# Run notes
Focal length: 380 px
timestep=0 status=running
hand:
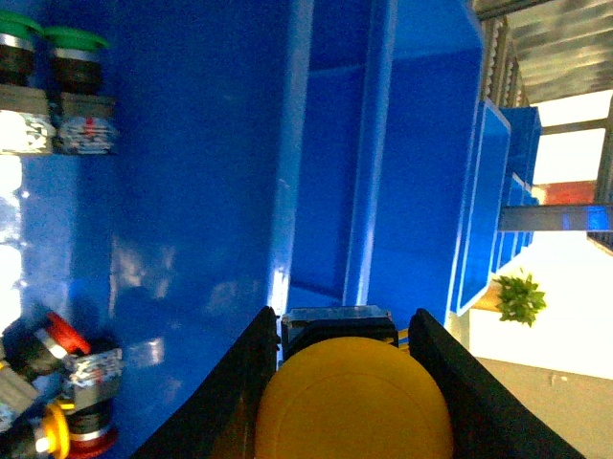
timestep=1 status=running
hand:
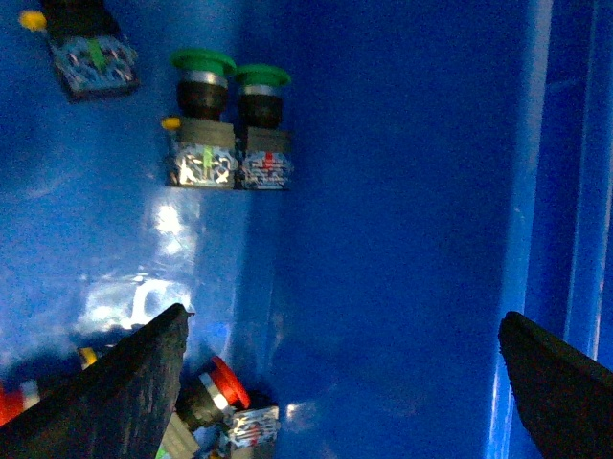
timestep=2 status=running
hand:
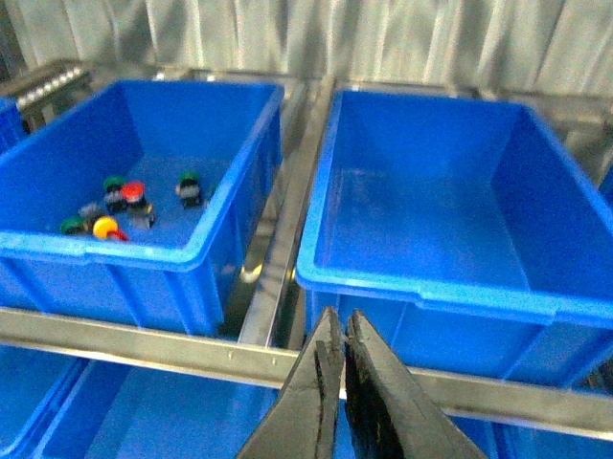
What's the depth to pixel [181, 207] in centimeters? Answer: 71.1 centimetres.
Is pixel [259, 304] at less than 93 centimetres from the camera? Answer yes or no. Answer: Yes.
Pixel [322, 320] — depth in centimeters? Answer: 9.0 centimetres.
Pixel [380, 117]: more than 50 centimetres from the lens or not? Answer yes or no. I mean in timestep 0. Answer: No.
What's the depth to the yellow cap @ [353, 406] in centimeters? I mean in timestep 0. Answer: 6.7 centimetres.
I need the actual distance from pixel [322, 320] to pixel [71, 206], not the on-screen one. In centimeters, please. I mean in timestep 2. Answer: 70.3 centimetres.
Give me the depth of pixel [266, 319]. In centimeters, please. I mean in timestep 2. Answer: 49.2 centimetres.
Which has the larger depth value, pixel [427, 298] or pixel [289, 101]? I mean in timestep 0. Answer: Pixel [427, 298].
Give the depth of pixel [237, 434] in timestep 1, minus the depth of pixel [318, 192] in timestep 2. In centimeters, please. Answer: -25.0 centimetres.
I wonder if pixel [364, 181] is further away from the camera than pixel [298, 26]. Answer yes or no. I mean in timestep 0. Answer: Yes.
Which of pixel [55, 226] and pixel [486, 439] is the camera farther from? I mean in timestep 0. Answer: Pixel [55, 226].
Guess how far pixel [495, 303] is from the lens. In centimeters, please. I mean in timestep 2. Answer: 34.2 centimetres.
